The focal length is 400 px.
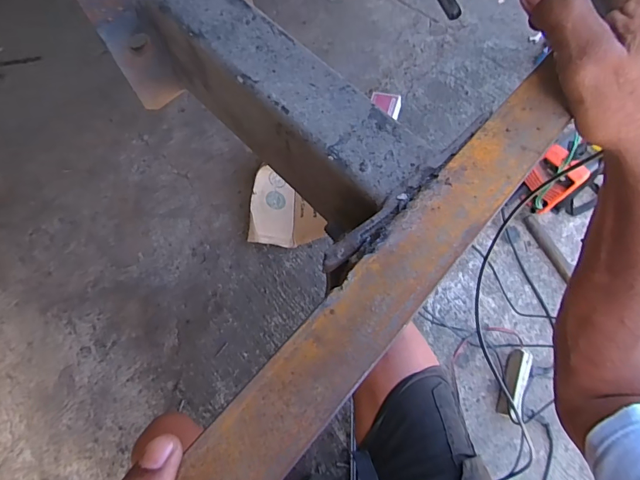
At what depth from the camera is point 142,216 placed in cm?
96.7

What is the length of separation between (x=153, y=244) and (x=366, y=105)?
2.687 feet

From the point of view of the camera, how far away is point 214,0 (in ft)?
0.886

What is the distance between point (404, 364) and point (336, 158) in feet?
1.489

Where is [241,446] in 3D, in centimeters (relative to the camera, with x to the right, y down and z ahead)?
(-3.2, 8.4, 16.2)

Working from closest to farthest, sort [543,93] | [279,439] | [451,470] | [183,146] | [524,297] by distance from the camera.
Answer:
[279,439] < [543,93] < [451,470] < [524,297] < [183,146]

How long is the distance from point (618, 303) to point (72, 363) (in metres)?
0.929

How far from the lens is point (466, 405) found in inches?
32.95

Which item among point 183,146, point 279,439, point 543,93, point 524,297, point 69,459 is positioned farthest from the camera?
point 183,146

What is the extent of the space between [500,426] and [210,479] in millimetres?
839

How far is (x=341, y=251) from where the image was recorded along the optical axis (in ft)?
0.677

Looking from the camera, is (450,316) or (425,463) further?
(450,316)

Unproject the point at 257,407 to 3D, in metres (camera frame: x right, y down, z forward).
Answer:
(-0.026, 0.070, 0.168)

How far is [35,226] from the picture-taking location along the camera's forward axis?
952 mm

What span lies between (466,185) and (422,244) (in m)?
0.044

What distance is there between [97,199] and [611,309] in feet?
3.396

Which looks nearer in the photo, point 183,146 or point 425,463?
point 425,463

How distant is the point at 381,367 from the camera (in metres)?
0.605

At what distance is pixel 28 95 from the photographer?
3.624 feet

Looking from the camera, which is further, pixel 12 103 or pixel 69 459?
pixel 12 103

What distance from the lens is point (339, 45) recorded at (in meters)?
1.207

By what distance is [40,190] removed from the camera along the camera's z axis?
98.7cm

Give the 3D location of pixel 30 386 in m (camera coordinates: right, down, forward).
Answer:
(-0.585, 0.296, 0.809)
